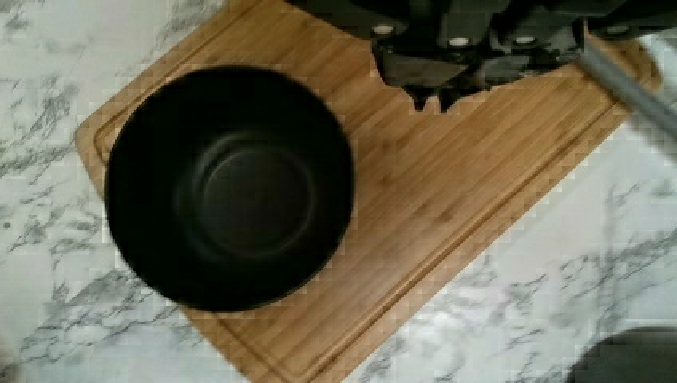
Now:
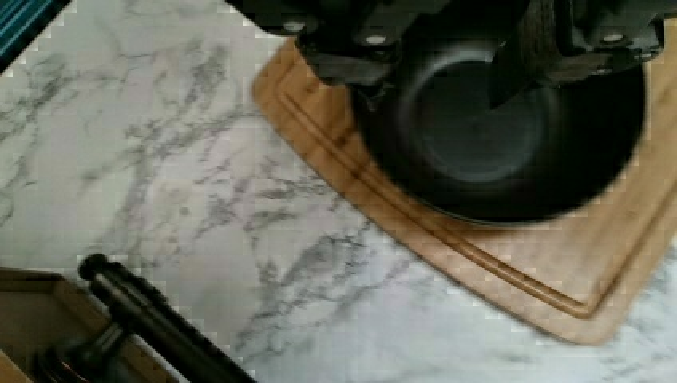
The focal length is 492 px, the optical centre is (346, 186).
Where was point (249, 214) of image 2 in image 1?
[57, 239]
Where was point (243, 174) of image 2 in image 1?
[61, 203]
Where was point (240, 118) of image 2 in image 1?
[72, 152]
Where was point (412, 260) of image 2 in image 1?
[178, 308]
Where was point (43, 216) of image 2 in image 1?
out of view
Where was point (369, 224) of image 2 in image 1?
hidden
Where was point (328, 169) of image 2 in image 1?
hidden
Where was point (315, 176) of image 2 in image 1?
hidden
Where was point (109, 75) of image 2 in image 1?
out of view
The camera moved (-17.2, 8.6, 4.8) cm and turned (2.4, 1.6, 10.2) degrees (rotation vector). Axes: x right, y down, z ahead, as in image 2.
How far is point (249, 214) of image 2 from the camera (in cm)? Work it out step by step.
Match in image 1: (57, 239)
Lens distortion: small
With the camera's turn undone = (57, 239) rotated by (-2.4, -1.6, -10.2) degrees = (52, 314)
Parallax in x = 52 - 249 = -197 px
Pixels from centre = 52 - 346 = -294 px
Depth = (focal length * move right - pixels from centre * move ahead) / parallax = (492 * (-17.2) - (-294) * 4.8) / (-197) = (-8462.4 - (-1411.2)) / (-197) = -7051.2 / (-197) = 35.8 cm
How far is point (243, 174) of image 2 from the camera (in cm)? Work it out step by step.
Match in image 1: (61, 203)
Lens distortion: small
With the camera's turn undone = (61, 203) rotated by (-2.4, -1.6, -10.2) degrees = (51, 277)
Parallax in x = 51 - 243 = -192 px
Pixels from centre = 51 - 346 = -295 px
Depth = (focal length * move right - pixels from centre * move ahead) / parallax = (492 * (-17.2) - (-295) * 4.8) / (-192) = (-8462.4 - (-1416)) / (-192) = -7046.4 / (-192) = 36.7 cm
